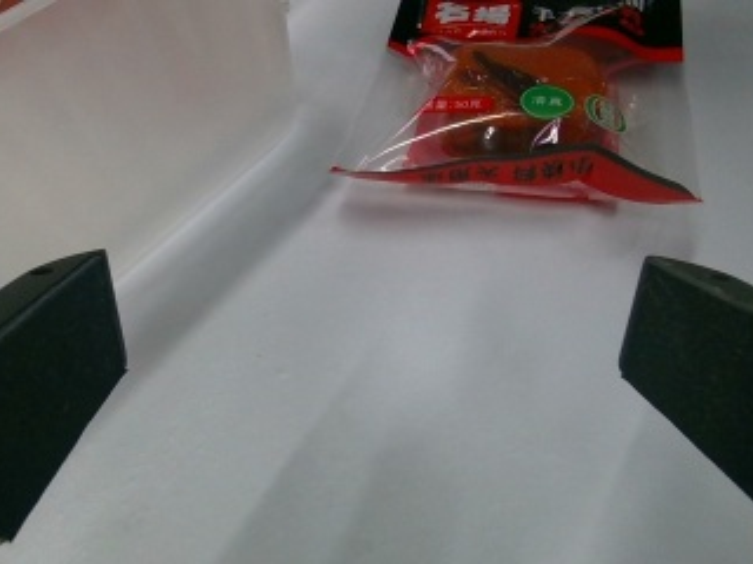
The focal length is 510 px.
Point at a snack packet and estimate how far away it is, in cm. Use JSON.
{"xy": [547, 116], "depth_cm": 16.5}
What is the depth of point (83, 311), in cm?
7.9
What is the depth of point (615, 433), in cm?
13.1
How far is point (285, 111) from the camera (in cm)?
21.0
